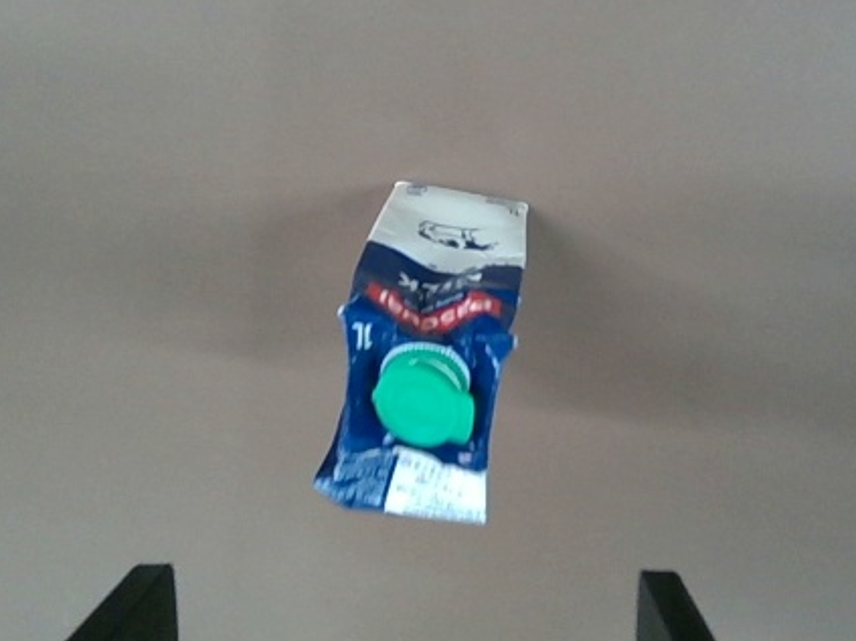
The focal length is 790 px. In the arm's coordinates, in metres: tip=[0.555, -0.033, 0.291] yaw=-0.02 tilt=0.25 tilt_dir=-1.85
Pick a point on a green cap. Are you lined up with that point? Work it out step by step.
Green cap: at (423, 401)
Where the gripper would land: (448, 386)
Error right in the picture: about -0.008 m
Error up in the picture: about -0.006 m
Picture right, in the arm's axes = (cos(yaw), sin(yaw)) = (cos(-0.02), sin(-0.02)) = (1.000, -0.020)
Picture up, in the arm's axes = (-sin(yaw), cos(yaw)) = (0.020, 1.000)
Move = error right * picture right + error up * picture up = -0.008 * (1.000, -0.020) + (-0.006) * (0.020, 1.000) = (-0.008, -0.006) m
Goal = tip + move = (0.555, -0.033) + (-0.008, -0.006) = (0.547, -0.039) m
Length of the move = sqrt((-0.008)^2 + (-0.006)^2) = 0.010 m
Lined up (within 0.02 m)? 0.010 < 0.02, so yes
